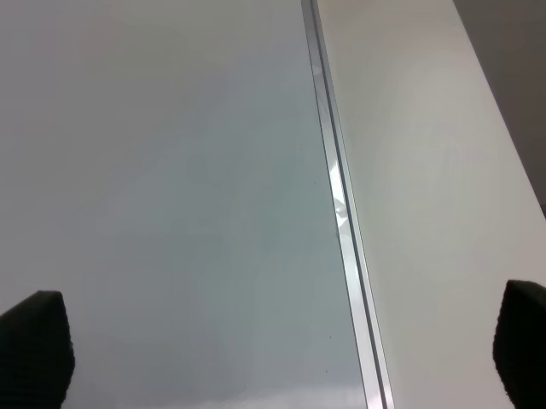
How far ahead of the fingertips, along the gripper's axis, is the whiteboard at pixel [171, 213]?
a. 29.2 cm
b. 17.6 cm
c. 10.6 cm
a.
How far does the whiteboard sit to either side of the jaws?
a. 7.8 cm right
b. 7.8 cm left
b.
